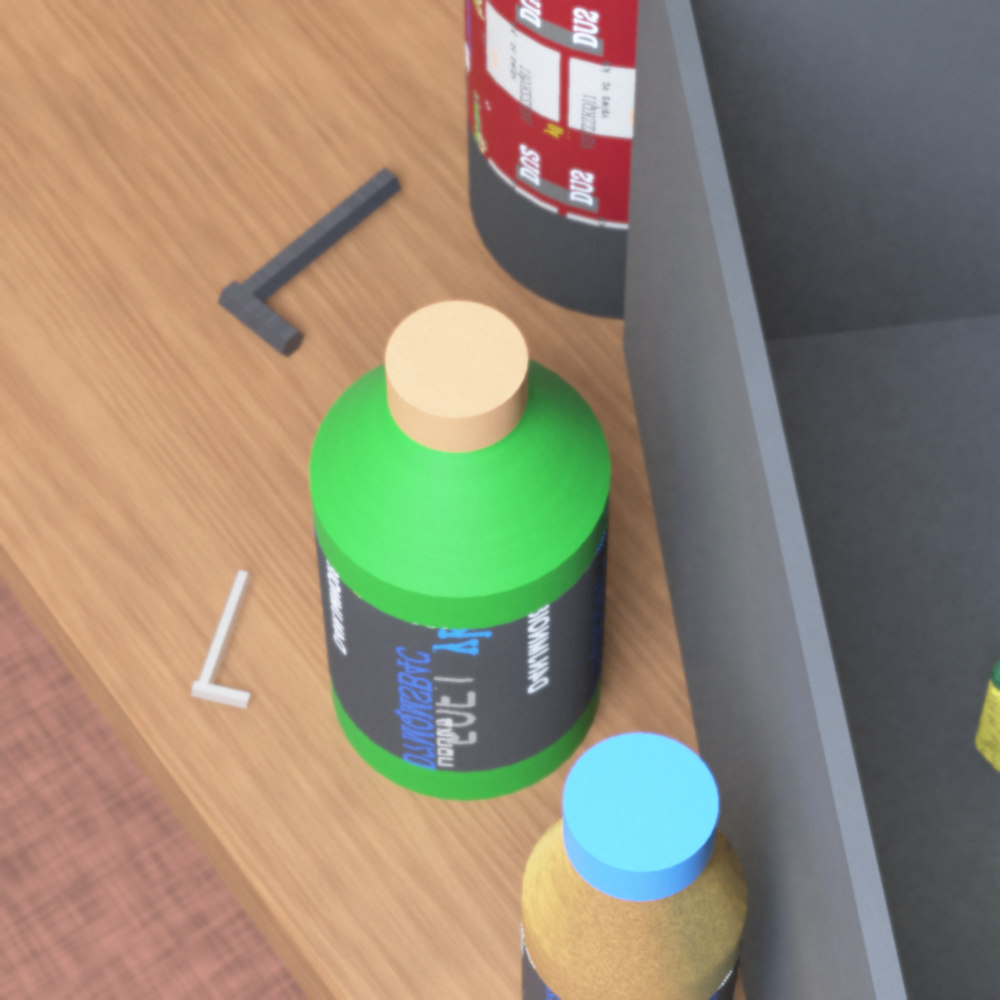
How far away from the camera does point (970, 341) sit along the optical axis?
0.84 m

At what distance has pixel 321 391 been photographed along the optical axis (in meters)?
0.83

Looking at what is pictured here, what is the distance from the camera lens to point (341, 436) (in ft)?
2.30

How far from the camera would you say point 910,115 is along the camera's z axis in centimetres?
76.7

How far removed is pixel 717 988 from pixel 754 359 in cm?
13.1

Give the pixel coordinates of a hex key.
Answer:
(220, 648)

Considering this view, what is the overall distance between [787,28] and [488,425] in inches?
5.20

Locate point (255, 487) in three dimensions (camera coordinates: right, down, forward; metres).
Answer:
(-0.063, -0.003, 0.819)

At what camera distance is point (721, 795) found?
29.24 inches

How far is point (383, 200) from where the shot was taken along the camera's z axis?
33.96 inches

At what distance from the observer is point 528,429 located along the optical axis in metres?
0.69

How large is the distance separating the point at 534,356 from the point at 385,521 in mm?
162

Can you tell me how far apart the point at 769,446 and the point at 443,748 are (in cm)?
15.9

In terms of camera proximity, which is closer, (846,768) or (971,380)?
(846,768)

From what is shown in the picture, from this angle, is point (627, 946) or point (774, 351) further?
point (774, 351)

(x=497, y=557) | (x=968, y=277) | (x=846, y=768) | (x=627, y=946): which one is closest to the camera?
(x=846, y=768)

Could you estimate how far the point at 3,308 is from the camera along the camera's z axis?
850 millimetres

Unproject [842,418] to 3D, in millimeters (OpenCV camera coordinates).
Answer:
(88, -21, 826)
